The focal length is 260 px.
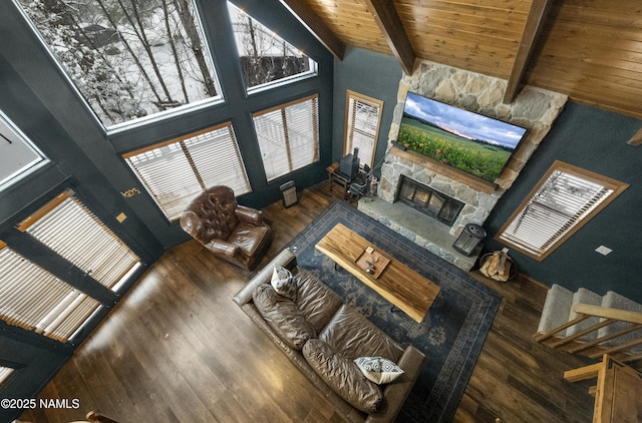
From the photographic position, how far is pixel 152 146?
12.1 feet

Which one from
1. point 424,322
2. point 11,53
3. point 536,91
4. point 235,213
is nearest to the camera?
point 11,53

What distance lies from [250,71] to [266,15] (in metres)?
0.81

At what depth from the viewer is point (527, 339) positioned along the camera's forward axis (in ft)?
12.2

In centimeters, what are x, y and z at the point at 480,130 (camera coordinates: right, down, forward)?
(223, -112, 357)

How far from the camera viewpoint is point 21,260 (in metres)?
2.91

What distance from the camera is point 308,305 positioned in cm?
356

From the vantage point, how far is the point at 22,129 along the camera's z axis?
267 centimetres

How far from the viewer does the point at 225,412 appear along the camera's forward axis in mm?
3146

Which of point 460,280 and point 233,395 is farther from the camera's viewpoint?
point 460,280

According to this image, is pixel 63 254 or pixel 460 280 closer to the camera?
pixel 63 254

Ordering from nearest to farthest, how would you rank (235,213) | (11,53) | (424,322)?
(11,53) < (424,322) < (235,213)

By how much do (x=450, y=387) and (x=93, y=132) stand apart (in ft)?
18.3

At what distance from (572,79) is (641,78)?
1.73 ft

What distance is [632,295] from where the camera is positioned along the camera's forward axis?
355 centimetres

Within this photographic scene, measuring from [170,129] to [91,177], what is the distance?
1167mm

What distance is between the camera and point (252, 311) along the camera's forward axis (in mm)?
3201

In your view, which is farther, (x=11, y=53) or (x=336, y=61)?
(x=336, y=61)

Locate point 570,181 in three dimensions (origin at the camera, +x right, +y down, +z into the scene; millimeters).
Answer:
(3262, -387, 3359)

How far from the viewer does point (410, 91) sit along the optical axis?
3.99 meters

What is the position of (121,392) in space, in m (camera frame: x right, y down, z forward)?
(-2.56, 2.33, 3.30)

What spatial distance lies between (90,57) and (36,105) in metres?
0.82

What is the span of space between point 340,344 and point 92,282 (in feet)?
11.9
